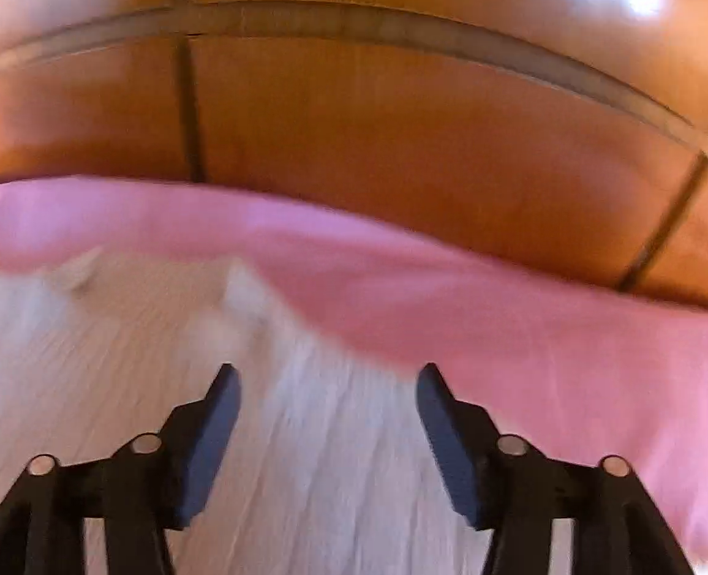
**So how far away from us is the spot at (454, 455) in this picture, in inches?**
Roughly 3.2 in from the viewpoint.

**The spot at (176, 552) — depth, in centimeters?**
10.8 cm, roughly.

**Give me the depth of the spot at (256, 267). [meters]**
It's 0.203 m away.

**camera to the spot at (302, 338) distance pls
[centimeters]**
Roughly 17.8 cm.

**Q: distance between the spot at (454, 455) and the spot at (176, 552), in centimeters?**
Roughly 11.5 cm in a straight line.

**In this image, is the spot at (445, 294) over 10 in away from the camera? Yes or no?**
no

